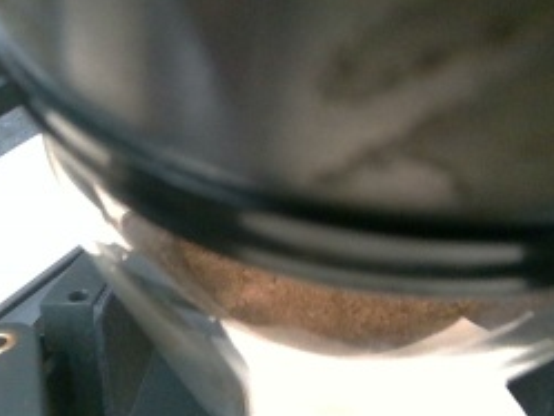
the point at (5, 383) observed depth - 0.06m
sensor-to-point at (45, 208) distance - 0.40m
sensor-to-point at (43, 192) distance - 0.41m
farther object (the point at (81, 392) | the point at (174, 408)) - The point at (174, 408)
range to the point at (179, 394) - 0.32m
the point at (16, 279) depth value - 0.36m
